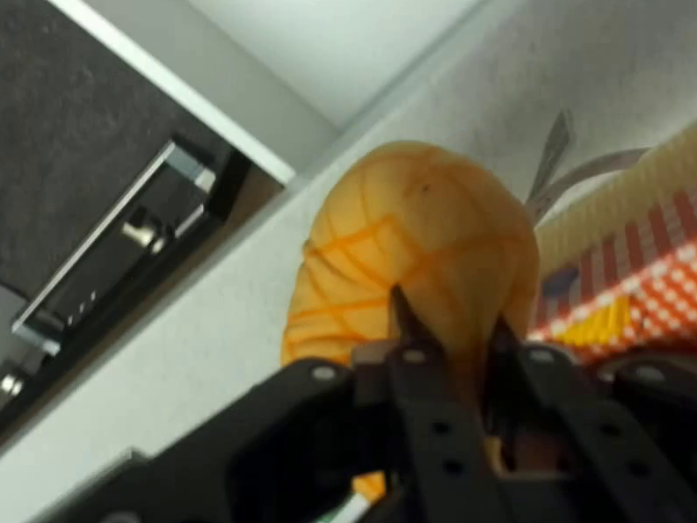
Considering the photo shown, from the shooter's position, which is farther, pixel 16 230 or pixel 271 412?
pixel 16 230

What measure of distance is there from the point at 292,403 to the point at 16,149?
1.54 m

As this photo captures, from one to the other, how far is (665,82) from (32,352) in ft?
2.80

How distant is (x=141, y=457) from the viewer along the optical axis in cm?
52.5

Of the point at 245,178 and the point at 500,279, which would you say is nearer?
the point at 500,279

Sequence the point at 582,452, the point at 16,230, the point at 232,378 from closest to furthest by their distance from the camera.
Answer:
the point at 582,452
the point at 232,378
the point at 16,230

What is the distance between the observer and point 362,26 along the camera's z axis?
0.45 m

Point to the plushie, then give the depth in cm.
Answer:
(412, 221), 16.1 cm

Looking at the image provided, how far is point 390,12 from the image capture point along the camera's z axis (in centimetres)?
43.9

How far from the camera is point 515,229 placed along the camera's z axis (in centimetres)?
16.1

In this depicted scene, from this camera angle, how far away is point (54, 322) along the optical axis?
868 mm

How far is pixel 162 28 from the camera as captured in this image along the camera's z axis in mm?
403

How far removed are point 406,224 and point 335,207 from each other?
0.084 ft

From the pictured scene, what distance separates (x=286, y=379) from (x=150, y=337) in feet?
1.11

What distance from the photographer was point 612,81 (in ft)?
0.95

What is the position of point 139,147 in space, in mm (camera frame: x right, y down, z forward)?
(-459, -251, 1389)

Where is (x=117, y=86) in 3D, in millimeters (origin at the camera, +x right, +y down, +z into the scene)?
(-475, -360, 1297)

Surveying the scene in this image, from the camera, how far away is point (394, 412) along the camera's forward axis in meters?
0.11
